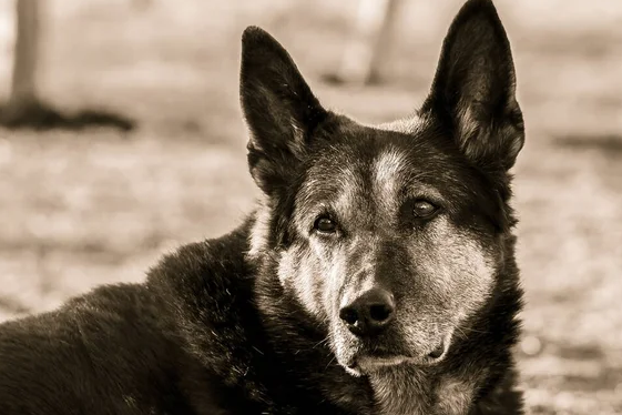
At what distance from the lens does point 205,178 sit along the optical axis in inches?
590

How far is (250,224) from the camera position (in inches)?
206

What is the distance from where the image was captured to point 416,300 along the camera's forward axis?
4599mm

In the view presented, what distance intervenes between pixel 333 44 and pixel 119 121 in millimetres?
11244

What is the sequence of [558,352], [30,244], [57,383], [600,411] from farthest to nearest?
1. [30,244]
2. [558,352]
3. [600,411]
4. [57,383]

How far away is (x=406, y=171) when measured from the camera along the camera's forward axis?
4.94 m

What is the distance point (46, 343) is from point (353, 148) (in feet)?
5.68

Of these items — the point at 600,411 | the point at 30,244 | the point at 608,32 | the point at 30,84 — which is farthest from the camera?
the point at 608,32

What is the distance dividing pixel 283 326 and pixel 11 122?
13.0 metres

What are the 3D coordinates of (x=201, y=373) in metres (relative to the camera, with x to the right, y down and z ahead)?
(-0.50, 0.75, 4.69)

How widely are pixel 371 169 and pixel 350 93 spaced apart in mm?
17116

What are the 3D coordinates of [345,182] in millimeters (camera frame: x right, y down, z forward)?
(167, -121, 4987)

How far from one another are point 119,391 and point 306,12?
2662cm

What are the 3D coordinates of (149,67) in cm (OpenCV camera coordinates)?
(-367, -318, 2330)

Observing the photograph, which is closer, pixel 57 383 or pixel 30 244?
pixel 57 383

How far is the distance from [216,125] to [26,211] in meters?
7.02

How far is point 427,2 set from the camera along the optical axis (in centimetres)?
3639

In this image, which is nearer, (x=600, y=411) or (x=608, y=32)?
(x=600, y=411)

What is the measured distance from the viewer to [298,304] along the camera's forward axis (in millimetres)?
4936

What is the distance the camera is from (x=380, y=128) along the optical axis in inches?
209

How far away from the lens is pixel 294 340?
491 cm

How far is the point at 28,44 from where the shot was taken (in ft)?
56.6

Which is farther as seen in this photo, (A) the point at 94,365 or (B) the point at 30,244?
(B) the point at 30,244
